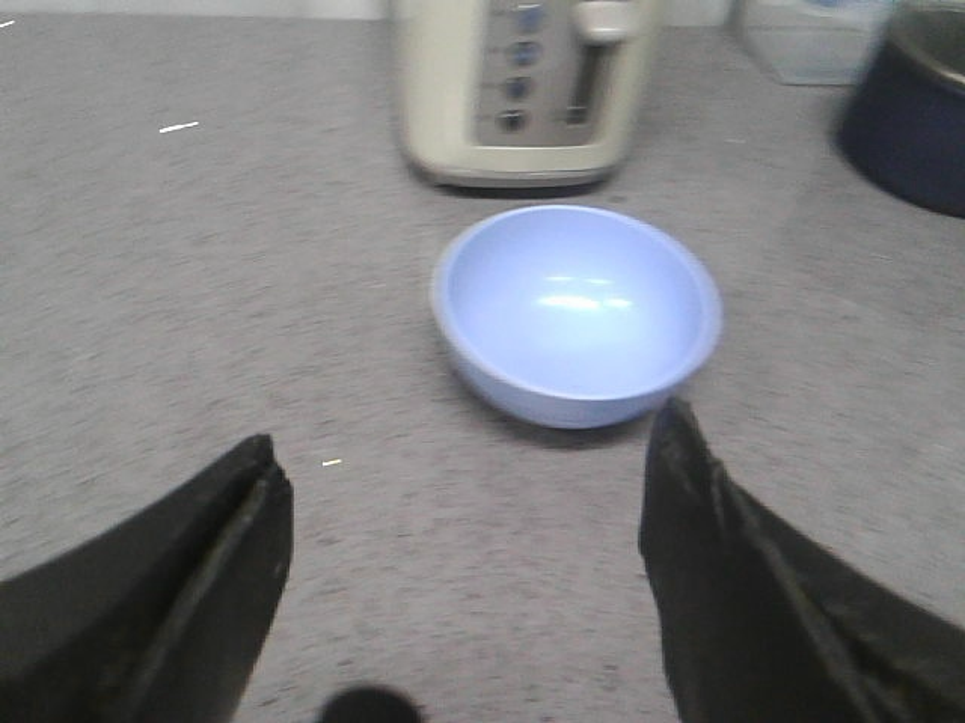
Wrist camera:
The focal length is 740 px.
Determine how far the end effector tips are from the blue bowl located at 573,315.
295 millimeters

